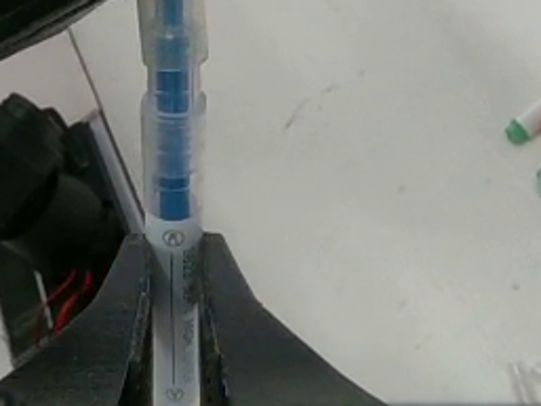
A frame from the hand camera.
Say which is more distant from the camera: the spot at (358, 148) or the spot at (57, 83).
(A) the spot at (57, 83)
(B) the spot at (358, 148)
(A) the spot at (57, 83)
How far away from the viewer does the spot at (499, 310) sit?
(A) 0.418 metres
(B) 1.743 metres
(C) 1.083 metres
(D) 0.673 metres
(A) 0.418 metres
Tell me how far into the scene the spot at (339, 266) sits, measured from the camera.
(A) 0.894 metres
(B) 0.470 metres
(B) 0.470 metres
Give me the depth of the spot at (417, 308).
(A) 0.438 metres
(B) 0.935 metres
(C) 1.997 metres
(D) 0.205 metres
(A) 0.438 metres
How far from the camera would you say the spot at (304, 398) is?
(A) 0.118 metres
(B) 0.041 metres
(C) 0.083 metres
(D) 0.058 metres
(C) 0.083 metres
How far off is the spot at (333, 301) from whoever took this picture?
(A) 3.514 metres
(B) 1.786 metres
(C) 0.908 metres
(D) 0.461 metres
(D) 0.461 metres
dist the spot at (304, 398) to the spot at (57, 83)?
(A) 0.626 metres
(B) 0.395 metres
(A) 0.626 metres
